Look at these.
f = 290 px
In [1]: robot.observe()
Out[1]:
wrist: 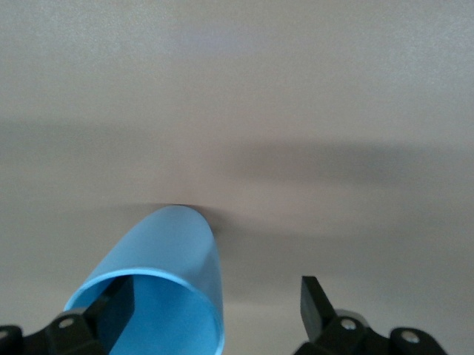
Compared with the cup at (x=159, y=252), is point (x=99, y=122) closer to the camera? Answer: No.
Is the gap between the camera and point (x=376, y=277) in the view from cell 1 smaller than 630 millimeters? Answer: Yes.
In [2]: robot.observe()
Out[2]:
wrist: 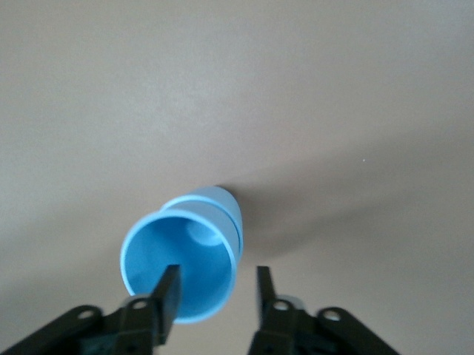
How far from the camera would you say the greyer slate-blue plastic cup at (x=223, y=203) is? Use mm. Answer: 259 millimeters.
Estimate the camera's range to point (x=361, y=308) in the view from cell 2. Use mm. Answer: 349 millimeters.
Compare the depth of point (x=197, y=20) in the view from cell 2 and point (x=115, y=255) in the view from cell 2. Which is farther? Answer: Point (x=115, y=255) in the view from cell 2.
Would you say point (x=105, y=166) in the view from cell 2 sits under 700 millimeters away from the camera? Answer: Yes.
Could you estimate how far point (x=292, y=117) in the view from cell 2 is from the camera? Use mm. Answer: 319 millimeters.
